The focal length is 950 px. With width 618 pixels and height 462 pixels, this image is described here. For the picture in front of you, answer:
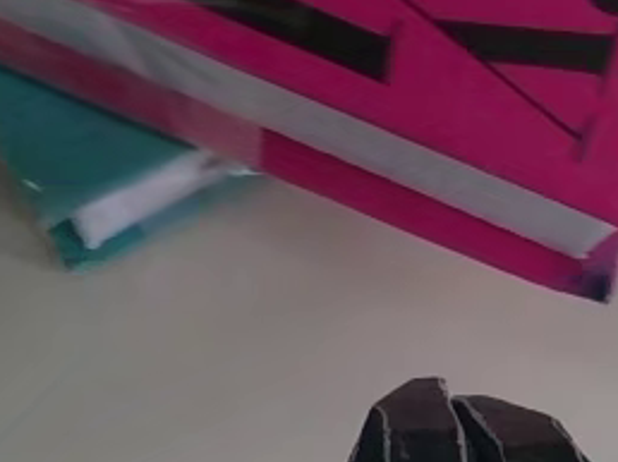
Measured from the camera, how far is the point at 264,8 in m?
0.14

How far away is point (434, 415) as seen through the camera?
80mm

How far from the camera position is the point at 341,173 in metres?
0.16

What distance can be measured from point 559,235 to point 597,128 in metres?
0.02

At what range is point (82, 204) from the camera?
171mm

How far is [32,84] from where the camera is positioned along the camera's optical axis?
0.17 m

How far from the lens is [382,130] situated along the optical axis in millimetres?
137

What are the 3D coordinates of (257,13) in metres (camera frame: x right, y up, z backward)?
(-0.007, 0.031, -0.141)

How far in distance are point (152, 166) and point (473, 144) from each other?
6.4 cm

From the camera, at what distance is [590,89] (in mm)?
140

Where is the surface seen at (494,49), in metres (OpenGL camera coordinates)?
(0.028, 0.027, -0.142)

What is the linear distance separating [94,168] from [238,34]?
46 mm

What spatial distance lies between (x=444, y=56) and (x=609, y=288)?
0.172ft

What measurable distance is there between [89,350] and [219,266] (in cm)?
3.0

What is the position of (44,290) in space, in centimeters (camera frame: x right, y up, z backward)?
(-5.1, -1.2, -18.7)

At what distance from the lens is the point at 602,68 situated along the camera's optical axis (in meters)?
0.14

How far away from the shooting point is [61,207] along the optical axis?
0.560ft

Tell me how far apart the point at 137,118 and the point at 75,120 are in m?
0.01
